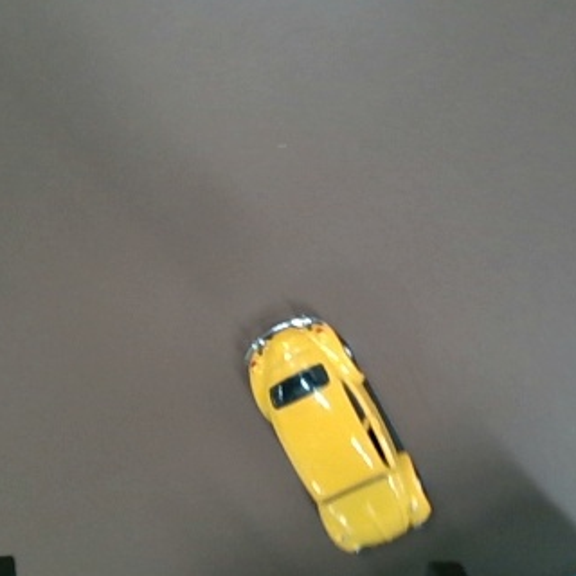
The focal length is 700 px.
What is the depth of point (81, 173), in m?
0.311
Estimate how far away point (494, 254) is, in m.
0.299
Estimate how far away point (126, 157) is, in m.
0.307
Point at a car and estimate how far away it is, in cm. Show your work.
Location: (337, 456)
Opposite edges: (276, 326), (394, 541)
Size in pixels = √((394 - 276)² + (541 - 326)²) = 245 px
Physical size ≈ 10.8 cm
Distance = focal length × physical size / size in pixels = 700 × 10.8 / 245 = 30.9 cm
